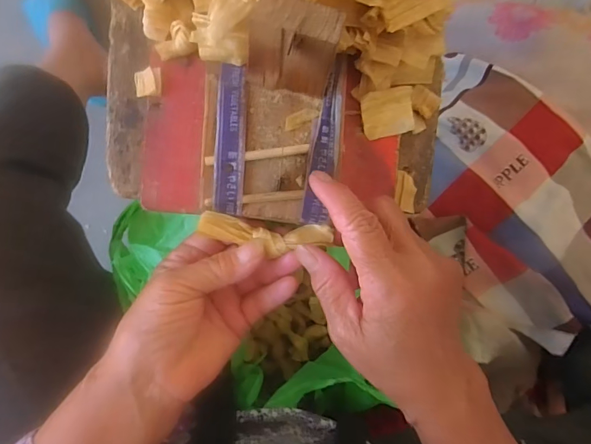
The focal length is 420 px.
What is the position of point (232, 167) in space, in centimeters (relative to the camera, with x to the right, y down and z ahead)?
(-3.8, -3.3, 25.7)

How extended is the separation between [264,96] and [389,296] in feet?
0.46

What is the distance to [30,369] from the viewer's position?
33.8 centimetres

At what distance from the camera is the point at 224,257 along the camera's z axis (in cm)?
26.5

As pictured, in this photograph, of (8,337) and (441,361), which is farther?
(8,337)

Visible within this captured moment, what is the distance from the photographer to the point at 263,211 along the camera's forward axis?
26.5cm

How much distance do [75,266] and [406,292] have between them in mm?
311

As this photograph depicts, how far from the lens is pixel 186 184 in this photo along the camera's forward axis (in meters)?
0.28

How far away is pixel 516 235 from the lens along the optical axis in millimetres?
511

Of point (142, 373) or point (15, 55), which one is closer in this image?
point (142, 373)

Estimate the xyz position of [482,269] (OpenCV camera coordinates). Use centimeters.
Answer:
(22.7, 5.8, 51.4)

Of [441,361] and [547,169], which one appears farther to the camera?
[547,169]

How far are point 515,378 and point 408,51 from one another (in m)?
0.58

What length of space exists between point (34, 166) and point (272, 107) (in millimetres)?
258

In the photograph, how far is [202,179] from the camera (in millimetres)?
262

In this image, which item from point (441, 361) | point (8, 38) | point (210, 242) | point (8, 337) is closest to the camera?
point (441, 361)

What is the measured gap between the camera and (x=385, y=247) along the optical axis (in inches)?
8.83

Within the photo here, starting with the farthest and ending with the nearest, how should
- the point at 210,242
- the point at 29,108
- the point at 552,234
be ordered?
the point at 552,234
the point at 29,108
the point at 210,242

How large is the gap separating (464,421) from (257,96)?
227mm

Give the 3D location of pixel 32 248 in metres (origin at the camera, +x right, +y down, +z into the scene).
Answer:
(-0.222, 0.023, 0.357)

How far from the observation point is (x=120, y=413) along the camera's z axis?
0.805 ft

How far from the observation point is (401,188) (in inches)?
11.64

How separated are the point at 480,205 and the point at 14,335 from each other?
1.660 feet
